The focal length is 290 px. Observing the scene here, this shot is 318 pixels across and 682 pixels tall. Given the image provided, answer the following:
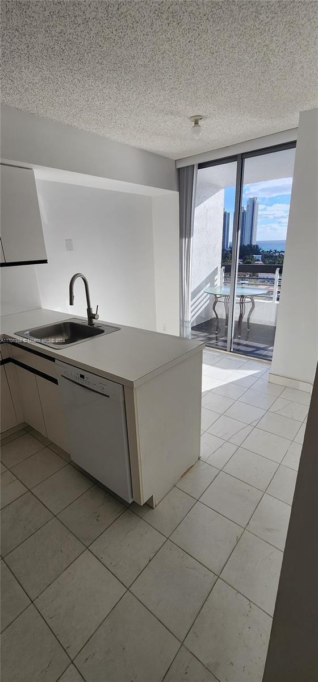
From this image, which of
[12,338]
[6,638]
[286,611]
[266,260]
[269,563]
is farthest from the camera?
[266,260]

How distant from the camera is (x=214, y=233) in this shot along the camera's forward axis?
12.5ft

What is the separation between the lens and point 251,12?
127cm

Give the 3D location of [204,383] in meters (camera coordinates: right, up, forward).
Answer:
(0.52, -0.49, 3.29)

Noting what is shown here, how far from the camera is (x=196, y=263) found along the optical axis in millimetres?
4145

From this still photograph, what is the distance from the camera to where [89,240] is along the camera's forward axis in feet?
10.4

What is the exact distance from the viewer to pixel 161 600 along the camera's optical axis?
1.30 meters

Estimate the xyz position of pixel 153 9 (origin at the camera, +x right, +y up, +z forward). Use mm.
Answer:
(-23, 1423, 1232)

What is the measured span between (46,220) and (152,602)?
9.67 ft

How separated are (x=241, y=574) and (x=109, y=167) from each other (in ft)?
10.7

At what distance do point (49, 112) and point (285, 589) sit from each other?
288 cm

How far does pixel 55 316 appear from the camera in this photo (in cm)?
255

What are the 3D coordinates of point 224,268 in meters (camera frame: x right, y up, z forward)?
(0.86, 0.95, 3.77)

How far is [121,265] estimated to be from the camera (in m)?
3.63

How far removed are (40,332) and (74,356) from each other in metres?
0.79

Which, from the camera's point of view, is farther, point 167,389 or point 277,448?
point 277,448

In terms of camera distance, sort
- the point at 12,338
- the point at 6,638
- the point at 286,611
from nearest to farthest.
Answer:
1. the point at 286,611
2. the point at 6,638
3. the point at 12,338

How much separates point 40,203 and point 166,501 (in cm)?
271

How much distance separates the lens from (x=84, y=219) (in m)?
3.08

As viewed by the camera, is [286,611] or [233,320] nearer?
[286,611]

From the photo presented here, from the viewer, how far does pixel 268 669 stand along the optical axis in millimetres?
553

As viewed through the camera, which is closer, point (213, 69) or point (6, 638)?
point (6, 638)

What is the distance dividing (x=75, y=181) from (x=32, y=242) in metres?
0.92
